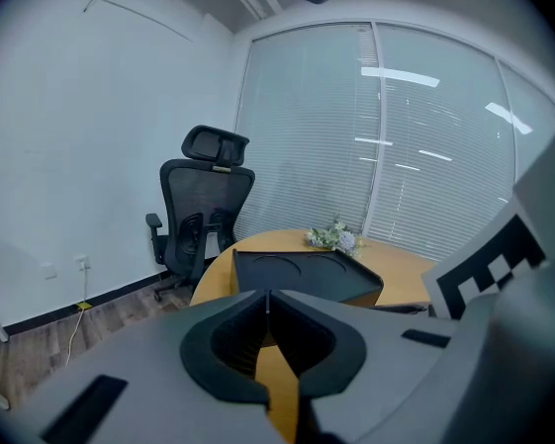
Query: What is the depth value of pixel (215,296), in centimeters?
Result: The camera is 23.8 centimeters from pixel (215,296).
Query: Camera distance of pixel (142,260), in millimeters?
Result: I'd say 876 millimeters.
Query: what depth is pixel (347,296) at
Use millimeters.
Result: Depth: 190 millimeters.
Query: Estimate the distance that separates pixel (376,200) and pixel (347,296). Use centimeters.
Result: Just about 80.4 centimeters.
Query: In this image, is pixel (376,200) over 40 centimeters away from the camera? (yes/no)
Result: Yes
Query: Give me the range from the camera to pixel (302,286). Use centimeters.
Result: Somewhere near 20.2 centimeters.
